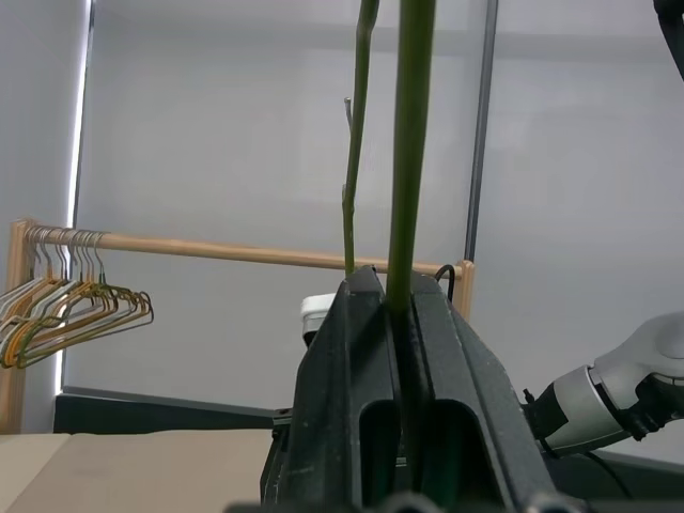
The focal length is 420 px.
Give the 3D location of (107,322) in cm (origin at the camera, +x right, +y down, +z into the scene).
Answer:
(-39.1, 10.9, 70.9)

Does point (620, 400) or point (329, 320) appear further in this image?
point (620, 400)

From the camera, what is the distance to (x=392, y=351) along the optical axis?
6.8cm

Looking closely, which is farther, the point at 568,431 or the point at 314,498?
the point at 568,431

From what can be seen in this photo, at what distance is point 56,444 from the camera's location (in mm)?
606

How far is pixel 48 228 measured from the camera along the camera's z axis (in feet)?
2.16

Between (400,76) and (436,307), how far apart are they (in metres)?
0.04

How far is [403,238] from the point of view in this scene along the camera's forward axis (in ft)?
0.24

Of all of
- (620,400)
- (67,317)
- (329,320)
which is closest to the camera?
(329,320)

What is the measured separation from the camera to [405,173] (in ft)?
0.22

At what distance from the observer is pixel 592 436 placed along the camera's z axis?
0.33 m

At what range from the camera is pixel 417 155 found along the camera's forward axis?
65 mm

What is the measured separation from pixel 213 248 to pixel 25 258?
0.945 feet

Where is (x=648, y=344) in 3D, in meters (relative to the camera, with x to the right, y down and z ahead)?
(0.234, 0.066, 0.312)

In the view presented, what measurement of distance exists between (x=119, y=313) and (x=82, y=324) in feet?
0.32

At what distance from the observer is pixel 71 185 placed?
1179mm

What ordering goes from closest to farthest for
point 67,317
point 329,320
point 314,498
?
point 314,498 → point 329,320 → point 67,317

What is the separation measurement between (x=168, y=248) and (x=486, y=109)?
94.6 cm

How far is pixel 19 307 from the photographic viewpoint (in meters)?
0.60

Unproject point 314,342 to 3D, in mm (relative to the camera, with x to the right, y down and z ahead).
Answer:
(-4, 15, 75)

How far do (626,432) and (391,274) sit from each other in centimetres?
34.1

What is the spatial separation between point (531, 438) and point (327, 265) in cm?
64.2
